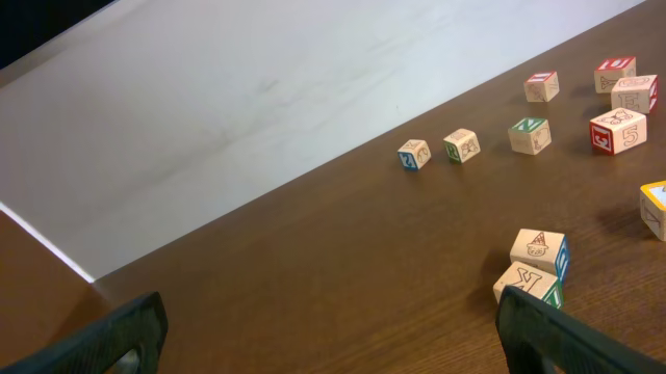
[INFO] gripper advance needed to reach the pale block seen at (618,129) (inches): 9.3
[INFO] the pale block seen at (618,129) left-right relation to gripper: right
